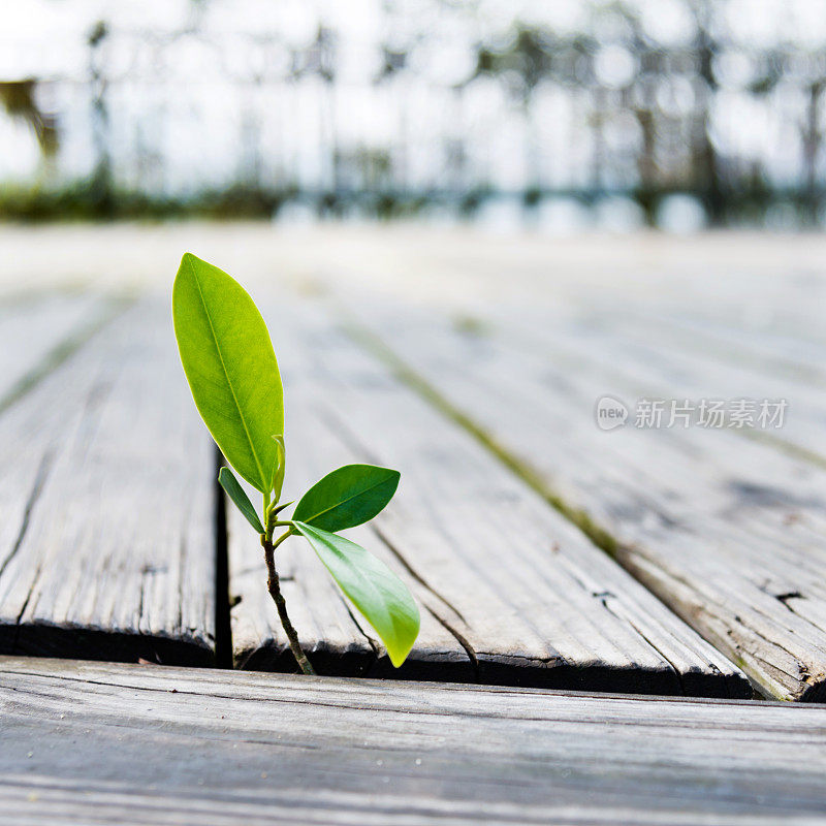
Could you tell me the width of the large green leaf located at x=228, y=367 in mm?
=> 23 mm.
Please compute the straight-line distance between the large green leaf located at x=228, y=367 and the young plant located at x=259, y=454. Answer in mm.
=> 25 mm.
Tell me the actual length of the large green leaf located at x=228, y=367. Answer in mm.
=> 64 mm.
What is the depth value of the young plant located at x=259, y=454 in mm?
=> 358 mm.
